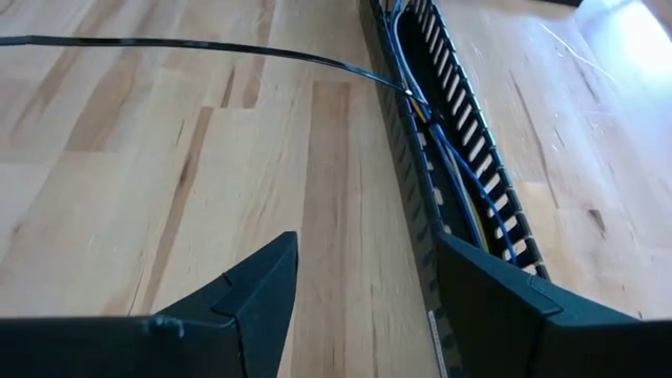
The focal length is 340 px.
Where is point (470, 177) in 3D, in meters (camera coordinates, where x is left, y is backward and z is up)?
(-0.093, -0.236, 0.008)

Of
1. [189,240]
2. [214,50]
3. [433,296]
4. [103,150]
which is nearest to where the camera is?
[433,296]

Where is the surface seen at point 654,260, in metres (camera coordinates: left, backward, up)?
(-0.207, -0.220, -0.047)

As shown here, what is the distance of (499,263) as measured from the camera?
0.082 m

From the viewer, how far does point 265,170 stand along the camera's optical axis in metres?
0.242

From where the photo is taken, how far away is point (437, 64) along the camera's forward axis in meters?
0.288

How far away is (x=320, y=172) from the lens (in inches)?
9.56

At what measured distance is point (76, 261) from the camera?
20.4 cm

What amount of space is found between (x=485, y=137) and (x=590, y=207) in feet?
0.315

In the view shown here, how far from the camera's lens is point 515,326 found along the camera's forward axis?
0.065 metres

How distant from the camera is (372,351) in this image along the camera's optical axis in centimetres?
18.7

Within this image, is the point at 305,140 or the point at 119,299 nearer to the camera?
the point at 119,299

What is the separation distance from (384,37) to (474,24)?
130mm

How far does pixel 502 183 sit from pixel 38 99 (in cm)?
34.6

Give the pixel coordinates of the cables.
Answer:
(454, 168)

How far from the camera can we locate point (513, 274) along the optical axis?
0.249 ft

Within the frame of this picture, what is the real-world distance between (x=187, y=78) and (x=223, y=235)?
0.489 feet

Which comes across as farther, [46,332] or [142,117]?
[142,117]
